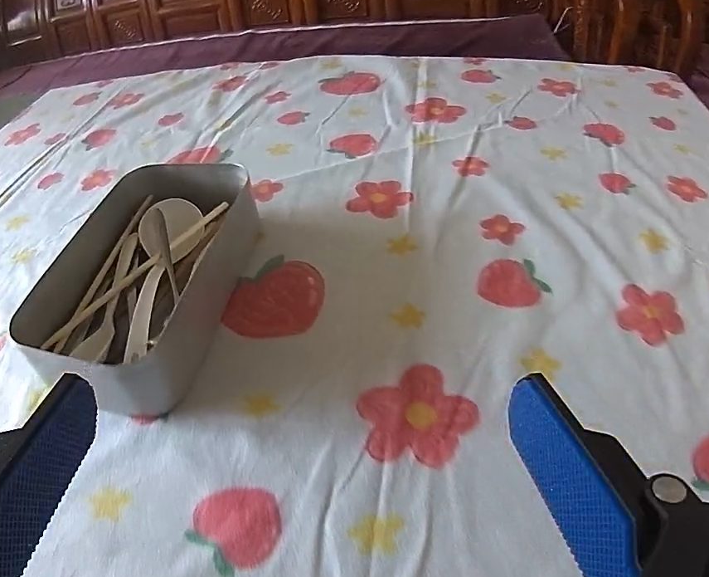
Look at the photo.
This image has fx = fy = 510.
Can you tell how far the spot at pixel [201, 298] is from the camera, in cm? 31.7 cm
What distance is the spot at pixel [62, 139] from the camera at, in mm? 614 mm
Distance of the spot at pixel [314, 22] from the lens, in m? 1.251 m
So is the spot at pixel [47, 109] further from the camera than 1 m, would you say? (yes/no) no
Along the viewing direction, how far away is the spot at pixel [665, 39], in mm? 736 mm
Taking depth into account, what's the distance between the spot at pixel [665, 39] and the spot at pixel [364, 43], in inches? 25.8 in
